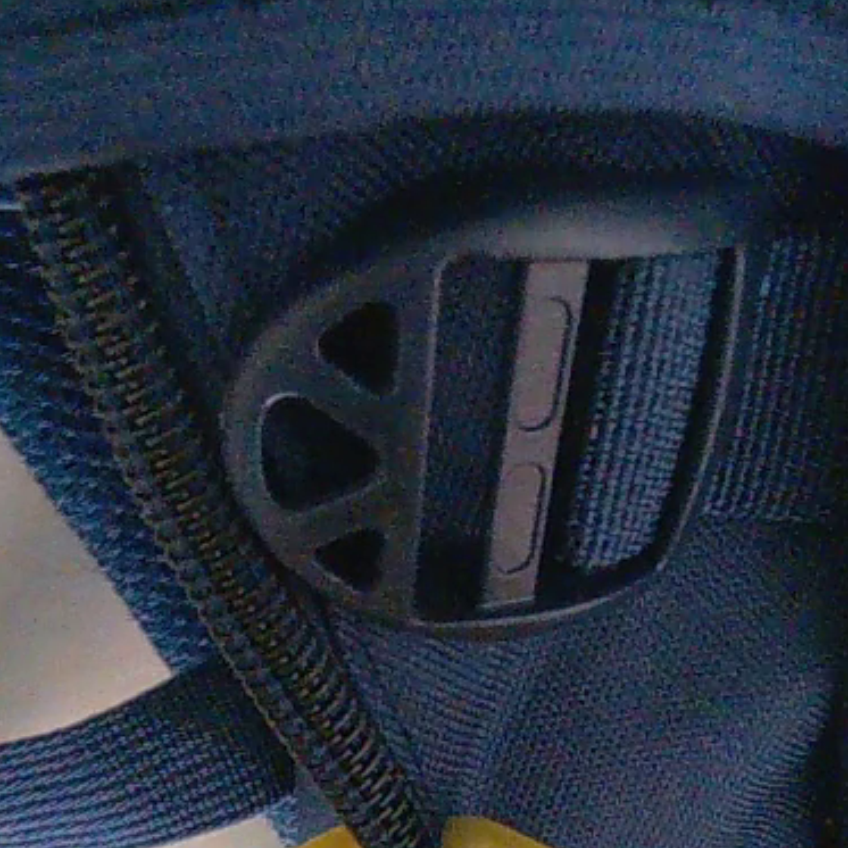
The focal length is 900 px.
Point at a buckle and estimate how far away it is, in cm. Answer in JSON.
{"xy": [373, 330], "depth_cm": 7.4}
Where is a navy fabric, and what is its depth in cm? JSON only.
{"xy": [126, 780], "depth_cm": 9.8}
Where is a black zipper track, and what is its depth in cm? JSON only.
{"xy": [267, 633], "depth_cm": 7.8}
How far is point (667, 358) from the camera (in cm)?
8.1
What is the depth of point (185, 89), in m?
0.063
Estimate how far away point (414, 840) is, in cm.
8.1
